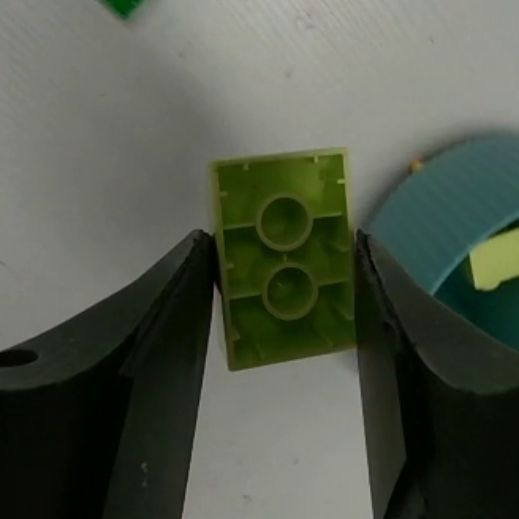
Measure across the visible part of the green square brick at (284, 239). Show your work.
Physical size: about 4.8 cm
Edges: (277, 155), (294, 357)
Size in the image = sqrt((294 - 277)^2 + (357 - 155)^2) = 203 px
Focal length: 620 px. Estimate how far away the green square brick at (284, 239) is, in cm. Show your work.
Depth = focal length * physical size / size in the image = 620 * 4.8 / 203 = 14.7 cm
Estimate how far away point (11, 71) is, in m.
0.26
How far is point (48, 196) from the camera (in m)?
0.28
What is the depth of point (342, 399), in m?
0.35
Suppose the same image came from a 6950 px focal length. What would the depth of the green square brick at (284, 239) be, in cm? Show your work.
Depth = focal length * physical size / size in the image = 6950 * 4.8 / 203 = 164.3 cm
